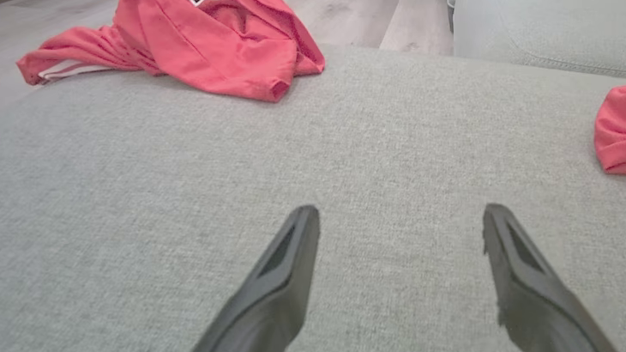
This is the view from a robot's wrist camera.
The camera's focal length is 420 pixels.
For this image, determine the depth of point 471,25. roughly 0.931 m
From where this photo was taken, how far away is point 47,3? roughly 1.857 m
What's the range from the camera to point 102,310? roughly 0.183 m
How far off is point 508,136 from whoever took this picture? roughly 0.263 m
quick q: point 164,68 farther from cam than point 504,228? yes
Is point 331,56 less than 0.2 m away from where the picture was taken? no
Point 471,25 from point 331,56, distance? roughly 0.676 m
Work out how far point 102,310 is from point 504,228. roughly 0.163 m
